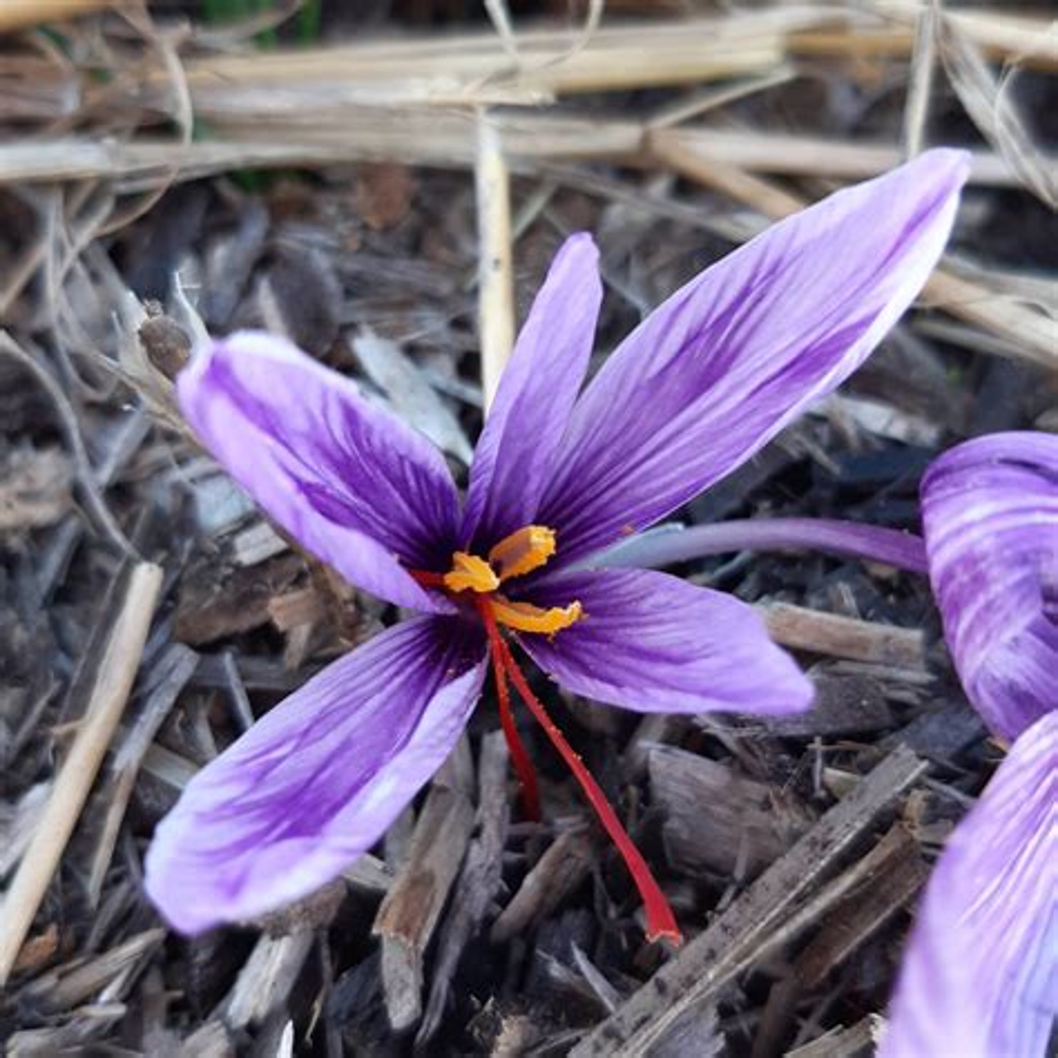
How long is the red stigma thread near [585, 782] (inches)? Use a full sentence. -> The span of the red stigma thread near [585, 782] along its longest direction is 1.1 inches.
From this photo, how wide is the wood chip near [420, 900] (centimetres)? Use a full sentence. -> A grasp on the wood chip near [420, 900] requires a jaw opening of about 0.4 centimetres.
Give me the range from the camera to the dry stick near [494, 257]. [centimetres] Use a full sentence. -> The dry stick near [494, 257] lies at roughly 23.6 centimetres from the camera.
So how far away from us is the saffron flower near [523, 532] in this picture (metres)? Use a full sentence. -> Measured from the camera, the saffron flower near [523, 532] is 0.191 metres away.
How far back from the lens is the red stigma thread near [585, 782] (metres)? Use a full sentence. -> The camera is separated from the red stigma thread near [585, 782] by 0.189 metres.
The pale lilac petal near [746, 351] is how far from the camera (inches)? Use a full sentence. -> The pale lilac petal near [746, 351] appears at a camera distance of 7.4 inches.
